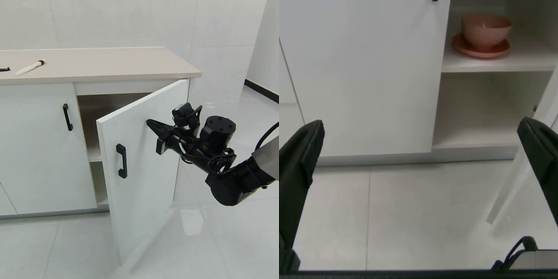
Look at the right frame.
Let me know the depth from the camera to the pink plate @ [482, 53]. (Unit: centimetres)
74.6 cm
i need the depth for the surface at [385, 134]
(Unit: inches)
31.4 in
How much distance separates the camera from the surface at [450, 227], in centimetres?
80.8 cm
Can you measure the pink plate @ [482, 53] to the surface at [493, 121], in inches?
12.5 in
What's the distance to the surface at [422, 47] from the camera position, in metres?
0.637 m
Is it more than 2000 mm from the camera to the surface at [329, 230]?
No
